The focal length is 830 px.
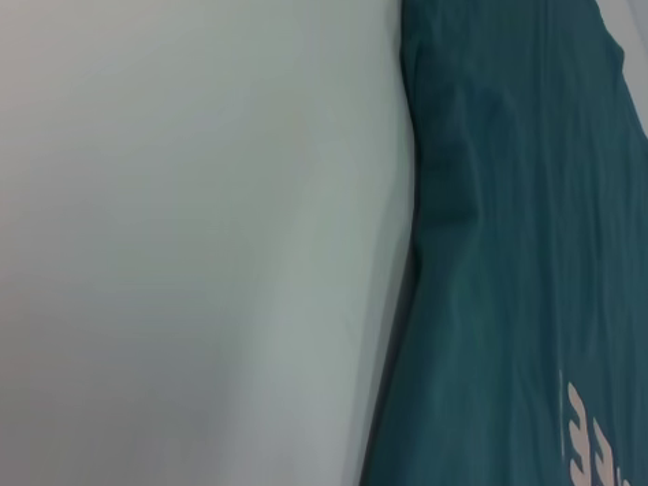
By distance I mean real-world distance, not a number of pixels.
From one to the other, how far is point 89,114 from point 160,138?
0.067 feet

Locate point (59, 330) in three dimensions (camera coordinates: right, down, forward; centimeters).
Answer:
(-4.5, 1.5, 14.1)

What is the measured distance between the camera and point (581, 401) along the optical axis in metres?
0.429

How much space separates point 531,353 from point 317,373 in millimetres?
181

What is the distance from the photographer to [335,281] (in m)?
0.233

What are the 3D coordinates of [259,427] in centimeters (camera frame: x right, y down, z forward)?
(-1.5, 4.2, 18.7)

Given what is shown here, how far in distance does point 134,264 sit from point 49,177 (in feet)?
0.081

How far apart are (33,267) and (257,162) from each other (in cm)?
8.2

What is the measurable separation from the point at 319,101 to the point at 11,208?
12.7 centimetres

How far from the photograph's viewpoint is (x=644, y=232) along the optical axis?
0.721 m

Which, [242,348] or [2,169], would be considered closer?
[2,169]

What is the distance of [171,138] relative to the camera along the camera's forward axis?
180mm

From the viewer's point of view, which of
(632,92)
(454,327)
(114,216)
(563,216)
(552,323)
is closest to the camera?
(114,216)

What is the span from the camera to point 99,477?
0.142 m

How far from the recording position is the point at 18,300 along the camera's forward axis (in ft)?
0.441

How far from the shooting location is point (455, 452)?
26.9 cm

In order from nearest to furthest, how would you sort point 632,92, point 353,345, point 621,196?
point 353,345
point 621,196
point 632,92

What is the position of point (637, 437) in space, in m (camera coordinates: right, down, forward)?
(0.190, 0.118, 0.521)

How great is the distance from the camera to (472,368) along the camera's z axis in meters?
0.299

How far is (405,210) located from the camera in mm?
288

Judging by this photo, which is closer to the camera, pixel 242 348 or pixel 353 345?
pixel 242 348

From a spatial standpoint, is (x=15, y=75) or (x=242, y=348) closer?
(x=15, y=75)

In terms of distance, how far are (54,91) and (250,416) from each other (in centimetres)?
8.2
